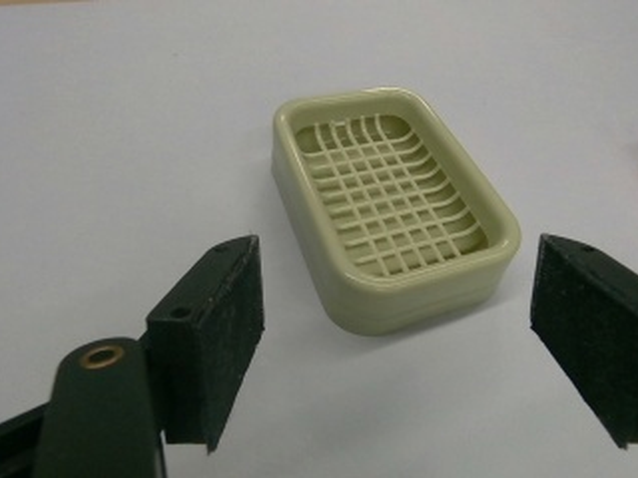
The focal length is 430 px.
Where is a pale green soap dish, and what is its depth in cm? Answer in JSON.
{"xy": [403, 224], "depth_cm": 20.5}
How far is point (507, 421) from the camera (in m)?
0.166
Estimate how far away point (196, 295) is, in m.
0.075
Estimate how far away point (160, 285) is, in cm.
18.6
